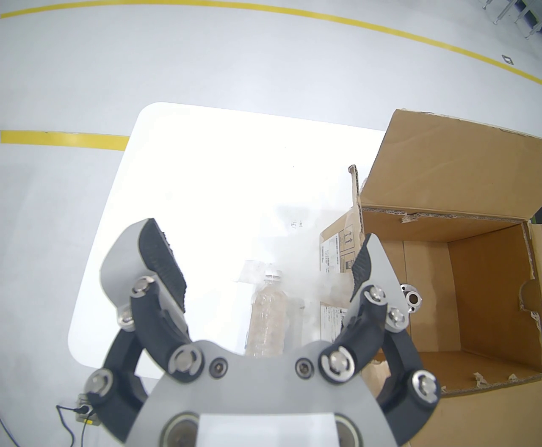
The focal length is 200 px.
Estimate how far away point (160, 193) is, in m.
0.434
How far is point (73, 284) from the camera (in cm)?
93.9
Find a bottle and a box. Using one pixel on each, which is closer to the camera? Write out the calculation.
Bottle: pixel (268, 317), depth: about 36.9 cm
Box: pixel (450, 194), depth: about 26.3 cm
Depths: 26.3 < 36.9
Closer to the camera: box
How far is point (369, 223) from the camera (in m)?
0.335
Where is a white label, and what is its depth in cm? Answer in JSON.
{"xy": [332, 315], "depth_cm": 34.4}
